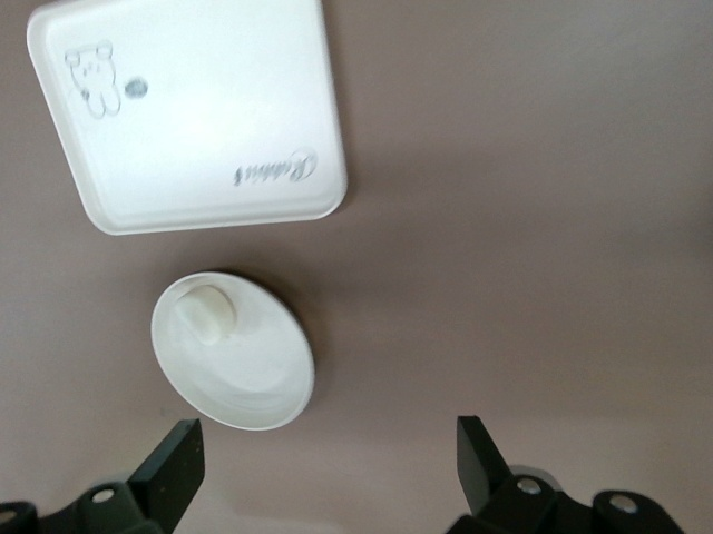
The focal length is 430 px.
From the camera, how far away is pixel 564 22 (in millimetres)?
302

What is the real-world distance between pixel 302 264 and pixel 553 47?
28.1cm

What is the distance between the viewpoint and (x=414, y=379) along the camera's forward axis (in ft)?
1.46

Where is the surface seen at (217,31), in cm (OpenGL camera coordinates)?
(-12.2, 20.5, -36.9)

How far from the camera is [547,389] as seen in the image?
407mm

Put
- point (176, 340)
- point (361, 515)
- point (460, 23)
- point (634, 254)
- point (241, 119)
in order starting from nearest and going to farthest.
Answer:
point (460, 23)
point (634, 254)
point (241, 119)
point (176, 340)
point (361, 515)

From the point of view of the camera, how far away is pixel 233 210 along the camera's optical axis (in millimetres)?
427

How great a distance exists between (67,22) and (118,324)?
333 millimetres

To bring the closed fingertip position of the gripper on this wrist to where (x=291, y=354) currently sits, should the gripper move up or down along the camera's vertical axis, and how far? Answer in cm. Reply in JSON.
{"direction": "down", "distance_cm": 3.3}

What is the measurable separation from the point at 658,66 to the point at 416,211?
201 mm

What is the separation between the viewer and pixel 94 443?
638 millimetres

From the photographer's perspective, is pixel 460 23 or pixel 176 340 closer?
pixel 460 23

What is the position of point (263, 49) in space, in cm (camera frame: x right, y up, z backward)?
(-8.1, 18.7, -36.4)

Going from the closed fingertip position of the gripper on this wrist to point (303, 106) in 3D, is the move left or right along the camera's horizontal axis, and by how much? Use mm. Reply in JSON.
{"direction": "left", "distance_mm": 37}

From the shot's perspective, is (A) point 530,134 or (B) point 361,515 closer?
(A) point 530,134

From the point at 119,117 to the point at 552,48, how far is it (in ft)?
1.29

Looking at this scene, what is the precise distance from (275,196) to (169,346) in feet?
0.77

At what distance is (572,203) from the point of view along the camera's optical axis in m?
0.34

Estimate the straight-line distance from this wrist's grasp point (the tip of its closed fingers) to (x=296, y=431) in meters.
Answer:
0.39

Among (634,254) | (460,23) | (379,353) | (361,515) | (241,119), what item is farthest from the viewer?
(361,515)

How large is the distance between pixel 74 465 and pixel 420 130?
72.8cm

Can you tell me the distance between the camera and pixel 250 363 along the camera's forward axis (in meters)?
0.49

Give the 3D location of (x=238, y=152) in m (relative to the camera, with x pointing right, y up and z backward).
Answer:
(-0.113, 0.109, -0.404)

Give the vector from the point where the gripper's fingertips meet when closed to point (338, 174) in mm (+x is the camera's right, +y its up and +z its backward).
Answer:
(-8, 144, -221)

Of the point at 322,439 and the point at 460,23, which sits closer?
the point at 460,23

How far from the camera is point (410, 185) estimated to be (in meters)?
0.37

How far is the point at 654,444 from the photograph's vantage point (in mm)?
396
